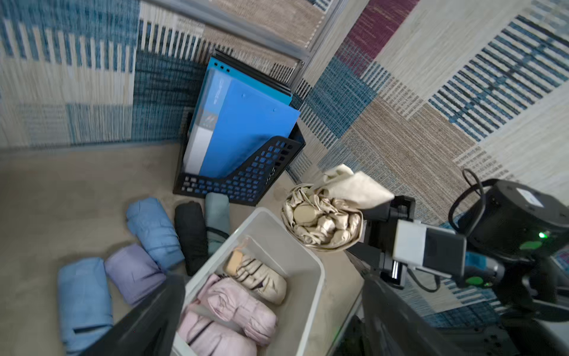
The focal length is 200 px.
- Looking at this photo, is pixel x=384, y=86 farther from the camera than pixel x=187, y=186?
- Yes.
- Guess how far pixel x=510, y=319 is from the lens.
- About 0.364 meters.
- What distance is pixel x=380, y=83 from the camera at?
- About 0.629 meters.
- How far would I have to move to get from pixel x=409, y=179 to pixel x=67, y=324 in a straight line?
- About 0.823 meters.
